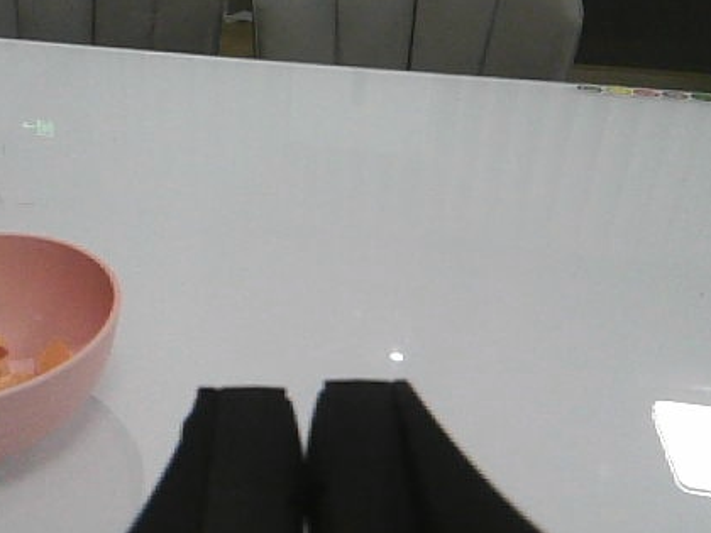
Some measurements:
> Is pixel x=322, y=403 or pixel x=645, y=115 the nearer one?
pixel x=322, y=403
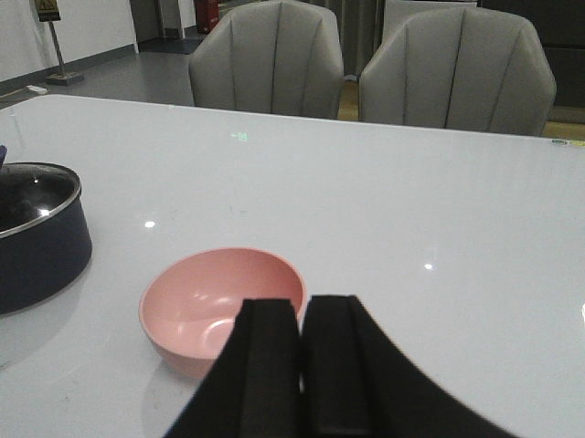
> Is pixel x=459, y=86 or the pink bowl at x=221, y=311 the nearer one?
pink bowl at x=221, y=311
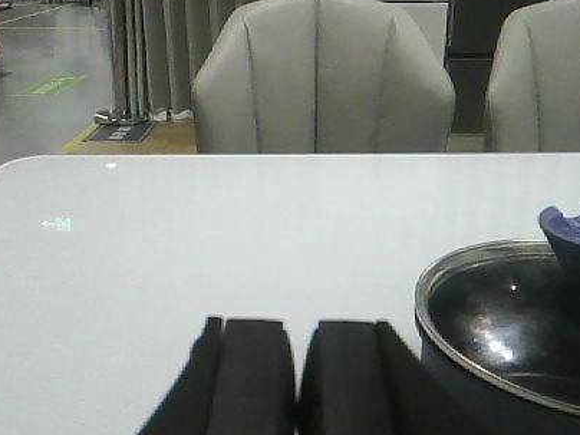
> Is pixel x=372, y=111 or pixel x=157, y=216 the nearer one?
pixel x=157, y=216
